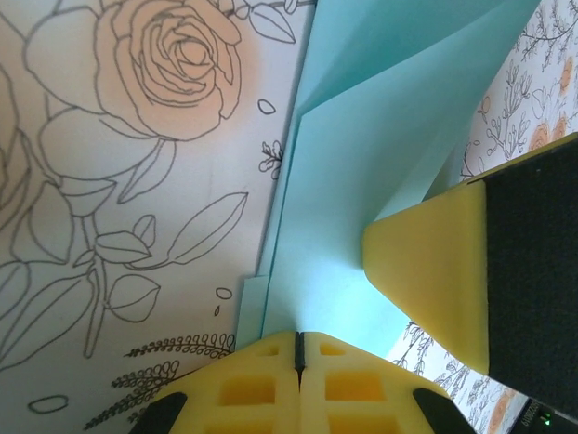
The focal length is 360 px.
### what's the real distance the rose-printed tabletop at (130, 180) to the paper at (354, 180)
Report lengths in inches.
They're about 2.2 in apart.

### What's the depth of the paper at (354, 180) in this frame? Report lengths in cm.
Estimated at 9.7 cm.

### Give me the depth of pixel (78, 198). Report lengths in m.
It's 0.056 m away.

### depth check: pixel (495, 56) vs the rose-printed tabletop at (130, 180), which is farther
Pixel (495, 56) is the farther one.

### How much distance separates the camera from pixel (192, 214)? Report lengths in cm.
It's roughly 6.9 cm from the lens.

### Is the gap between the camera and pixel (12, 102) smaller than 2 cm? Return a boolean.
False

